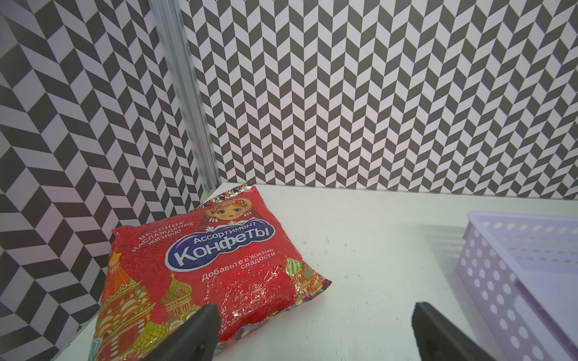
**Question:** Find out if the basket at column 500, row 281 is farther than 50 centimeters from the camera
**Answer:** No.

**Question:** Depth-wise, which is further back, pixel column 279, row 154 or the red candy bag at column 212, row 262?
**Answer:** Probably pixel column 279, row 154.

**Question:** Work out how far pixel column 475, row 94 is from the camera's viewpoint.
**Answer:** Estimated at 38.7 centimeters.

**Question:** So how far away from us is pixel column 146, row 209 in this picture?
**Answer:** Estimated at 33.1 centimeters.

**Question:** what depth is pixel column 295, row 249 at
**Answer:** It's 26.0 centimeters away.

**Question:** Depth of pixel column 77, row 305 from the viewer?
**Answer:** Roughly 23.4 centimeters.

**Question:** I'd like the distance from the camera to pixel column 320, row 278.
**Answer:** About 23.1 centimeters.

